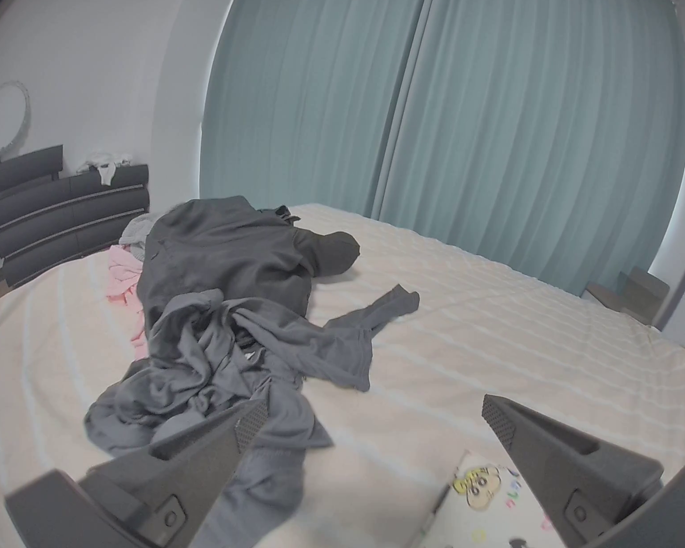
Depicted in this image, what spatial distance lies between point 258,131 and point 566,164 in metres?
1.900

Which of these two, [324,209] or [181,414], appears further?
[324,209]

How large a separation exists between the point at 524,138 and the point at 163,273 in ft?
4.601

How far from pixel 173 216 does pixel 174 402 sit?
0.845 ft

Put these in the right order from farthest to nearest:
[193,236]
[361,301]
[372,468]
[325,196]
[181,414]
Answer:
[325,196] → [361,301] → [193,236] → [372,468] → [181,414]

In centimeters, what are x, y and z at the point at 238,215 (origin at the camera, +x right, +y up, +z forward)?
(-17.1, 9.6, 35.9)

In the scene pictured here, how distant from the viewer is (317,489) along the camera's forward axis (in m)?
0.136

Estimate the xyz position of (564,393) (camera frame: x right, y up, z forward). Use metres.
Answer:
(0.347, -0.188, 0.229)

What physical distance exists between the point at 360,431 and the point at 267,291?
182 millimetres

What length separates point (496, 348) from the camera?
325 millimetres

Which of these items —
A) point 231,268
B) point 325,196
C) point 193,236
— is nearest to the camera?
point 231,268

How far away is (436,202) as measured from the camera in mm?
1138

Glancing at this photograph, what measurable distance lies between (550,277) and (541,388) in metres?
1.130

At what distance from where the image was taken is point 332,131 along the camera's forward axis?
125.1 cm

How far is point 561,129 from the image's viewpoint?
709 millimetres

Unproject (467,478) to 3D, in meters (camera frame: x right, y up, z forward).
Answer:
(0.106, -0.183, 0.138)

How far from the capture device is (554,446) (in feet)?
0.116

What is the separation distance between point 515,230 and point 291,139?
145.7 cm

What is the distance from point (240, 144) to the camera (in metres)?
1.575

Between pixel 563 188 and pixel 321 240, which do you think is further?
pixel 563 188

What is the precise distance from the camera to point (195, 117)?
1519mm

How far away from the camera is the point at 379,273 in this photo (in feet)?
1.700

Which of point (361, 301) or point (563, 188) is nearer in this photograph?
point (361, 301)
